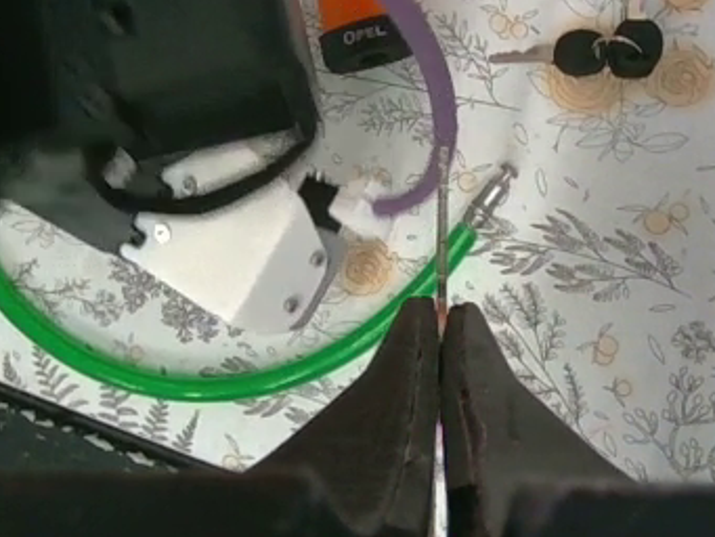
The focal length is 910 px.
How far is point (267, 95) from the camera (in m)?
0.230
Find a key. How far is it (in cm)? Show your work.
Position in the image: (573, 51)
Edges: (506, 53), (604, 53)
Apparent size = 604 − 506 = 98 px
True size ≈ 4.6 cm
Depth = focal length × true size ÷ apparent size = 910 × 4.6 ÷ 98 = 42.7 cm
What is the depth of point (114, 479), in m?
0.035
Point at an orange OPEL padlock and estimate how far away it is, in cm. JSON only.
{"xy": [363, 45], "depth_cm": 41.8}
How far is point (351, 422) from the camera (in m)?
0.092
